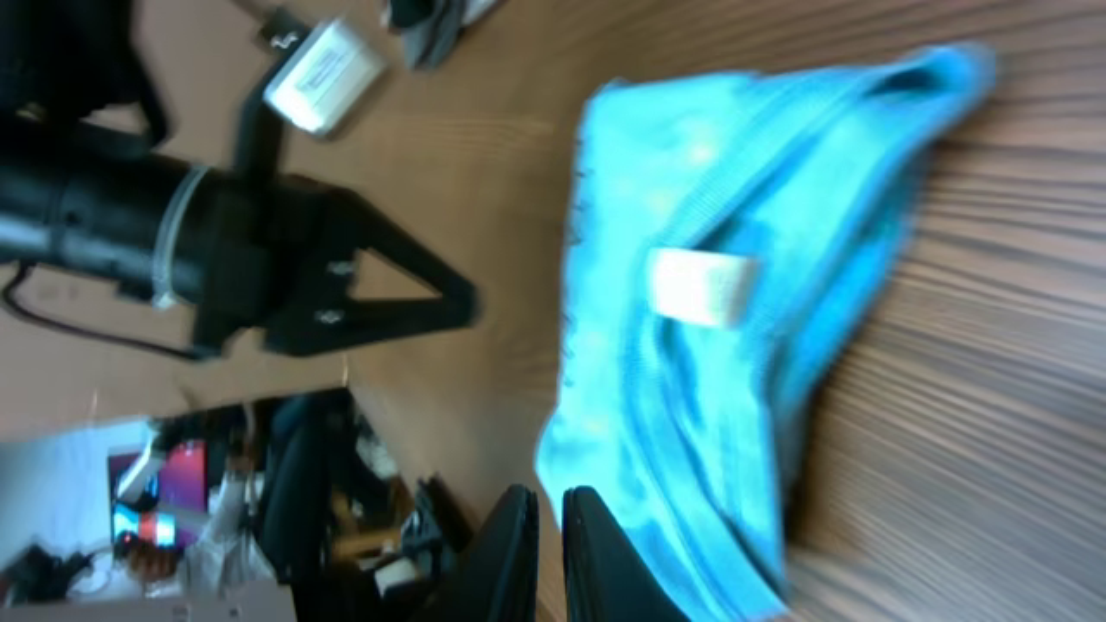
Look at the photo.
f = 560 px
For my lab report, what is the width of the small white tag located at <700, 282>? (Unit: centimeters)
Answer:
2.7
How much length does the small white tag located at <700, 282> have? (Unit: centimeters)
Answer:
4.0
Camera-to-blue cloth located at <750, 165> range? (Unit: centimeters)
Answer:
19.9
